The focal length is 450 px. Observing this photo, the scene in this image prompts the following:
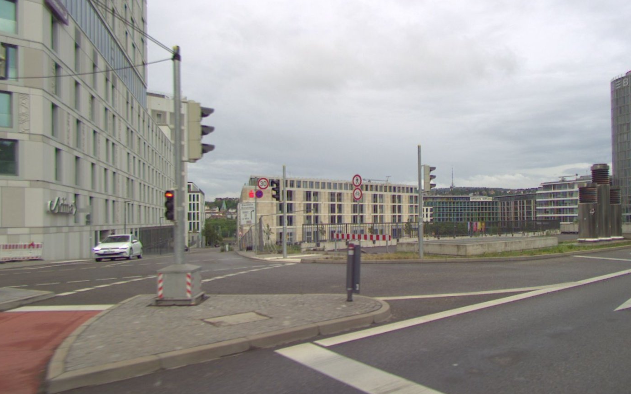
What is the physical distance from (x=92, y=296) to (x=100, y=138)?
3821 centimetres

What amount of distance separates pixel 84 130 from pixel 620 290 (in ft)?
130

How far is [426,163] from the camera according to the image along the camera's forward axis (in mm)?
15968

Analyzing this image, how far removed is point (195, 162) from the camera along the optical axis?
7471 mm

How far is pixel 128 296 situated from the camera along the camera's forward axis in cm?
902

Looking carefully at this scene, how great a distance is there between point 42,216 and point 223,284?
80.7 feet

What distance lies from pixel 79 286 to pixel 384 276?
24.5ft

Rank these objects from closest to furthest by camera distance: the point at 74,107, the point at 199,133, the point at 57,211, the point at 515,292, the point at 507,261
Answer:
the point at 199,133, the point at 515,292, the point at 507,261, the point at 57,211, the point at 74,107

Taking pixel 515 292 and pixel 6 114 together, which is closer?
pixel 515 292

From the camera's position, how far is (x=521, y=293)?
28.5 ft

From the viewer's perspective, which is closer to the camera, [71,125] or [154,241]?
[71,125]

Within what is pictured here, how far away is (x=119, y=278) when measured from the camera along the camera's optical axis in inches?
509

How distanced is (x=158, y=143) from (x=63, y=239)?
46530mm

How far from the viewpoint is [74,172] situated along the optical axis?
1411 inches

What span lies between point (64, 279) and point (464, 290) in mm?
10999

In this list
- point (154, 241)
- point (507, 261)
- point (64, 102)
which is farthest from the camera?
point (154, 241)

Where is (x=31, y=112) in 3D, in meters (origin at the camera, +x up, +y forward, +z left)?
(5.18, 29.80, 18.07)

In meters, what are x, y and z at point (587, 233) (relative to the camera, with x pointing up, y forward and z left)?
(-1.81, 22.61, -13.98)

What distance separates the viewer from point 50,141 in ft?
103

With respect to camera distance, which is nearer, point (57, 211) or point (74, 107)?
point (57, 211)

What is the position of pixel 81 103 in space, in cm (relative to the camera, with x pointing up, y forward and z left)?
(729, 3794, 1903)

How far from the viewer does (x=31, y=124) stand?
1171 inches

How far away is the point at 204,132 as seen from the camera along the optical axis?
7503 millimetres
